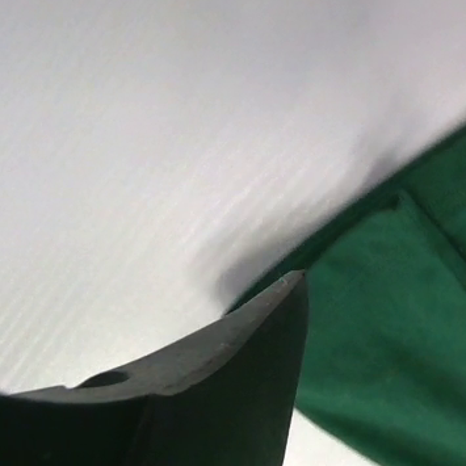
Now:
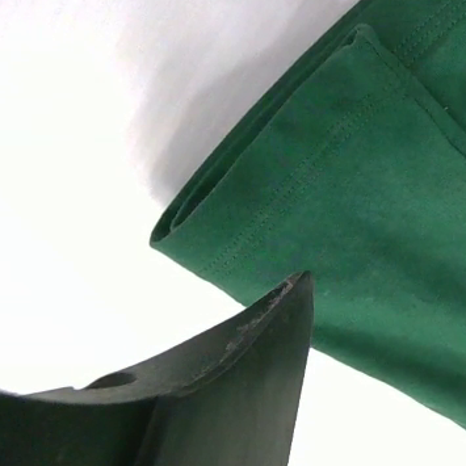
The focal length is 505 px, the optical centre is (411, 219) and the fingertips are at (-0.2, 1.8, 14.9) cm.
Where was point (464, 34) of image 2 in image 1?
out of view
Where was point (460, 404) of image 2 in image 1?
out of view
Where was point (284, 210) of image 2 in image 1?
[322, 324]
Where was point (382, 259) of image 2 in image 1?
[396, 368]
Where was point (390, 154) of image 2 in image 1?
[413, 286]
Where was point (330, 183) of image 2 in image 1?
[362, 304]
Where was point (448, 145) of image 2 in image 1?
[460, 287]
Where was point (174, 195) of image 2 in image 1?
[231, 298]
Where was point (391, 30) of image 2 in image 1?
[426, 194]
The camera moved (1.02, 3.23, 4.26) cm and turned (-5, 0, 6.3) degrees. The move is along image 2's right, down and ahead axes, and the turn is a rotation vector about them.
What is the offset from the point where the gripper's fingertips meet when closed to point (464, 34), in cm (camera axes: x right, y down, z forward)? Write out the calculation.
In image 1: out of view, so can't triangulate
Depth by eye ≈ 16.7 cm
Right of the camera = (x − centre x) × depth ÷ focal length = (464 − 411) × 16.7 ÷ 505 = 1.8 cm
Down from the camera = (y − centre y) × depth ÷ focal length = (34 − 219) × 16.7 ÷ 505 = -6.1 cm
From the fingertips = (right, down, depth) − fingertips = (1.8, -6.1, 16.7) − (-0.2, 1.8, 14.9) = (2.0, -7.9, 1.8) cm
Between the fingers? no
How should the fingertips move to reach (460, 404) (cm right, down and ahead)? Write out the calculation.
In image 1: out of view, so can't triangulate
Depth by eye ≈ 22.6 cm
Right of the camera = (x − centre x) × depth ÷ focal length = (460 − 411) × 22.6 ÷ 505 = 2.2 cm
Down from the camera = (y − centre y) × depth ÷ focal length = (404 − 219) × 22.6 ÷ 505 = 8.3 cm
From the fingertips = (right, down, depth) − fingertips = (2.2, 8.3, 22.6) − (-0.2, 1.8, 14.9) = (2.4, 6.5, 7.7) cm
Between the fingers? no
